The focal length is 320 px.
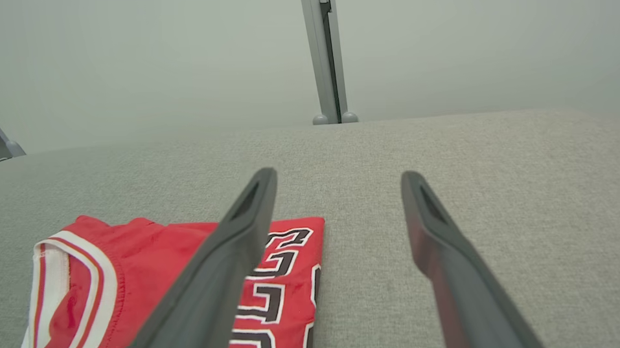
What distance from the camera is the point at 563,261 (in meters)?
0.215

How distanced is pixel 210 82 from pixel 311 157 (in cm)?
47.2

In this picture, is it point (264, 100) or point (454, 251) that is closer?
point (454, 251)

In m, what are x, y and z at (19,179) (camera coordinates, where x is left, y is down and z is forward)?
(0.427, 0.008, 0.496)

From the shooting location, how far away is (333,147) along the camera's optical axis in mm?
396

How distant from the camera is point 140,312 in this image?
0.730 ft

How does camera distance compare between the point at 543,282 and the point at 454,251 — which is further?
the point at 543,282

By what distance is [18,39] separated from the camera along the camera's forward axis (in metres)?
0.774

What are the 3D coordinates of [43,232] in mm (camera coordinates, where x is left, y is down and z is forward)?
(281, 62, 357)

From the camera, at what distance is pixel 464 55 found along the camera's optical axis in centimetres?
60.3

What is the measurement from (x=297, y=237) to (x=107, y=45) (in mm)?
746

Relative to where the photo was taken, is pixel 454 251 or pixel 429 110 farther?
pixel 429 110

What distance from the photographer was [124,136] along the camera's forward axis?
89.8cm

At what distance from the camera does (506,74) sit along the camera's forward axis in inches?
23.89

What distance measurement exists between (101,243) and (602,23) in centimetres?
82.2

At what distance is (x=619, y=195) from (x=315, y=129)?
1.135 feet

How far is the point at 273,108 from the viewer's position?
75.9 centimetres
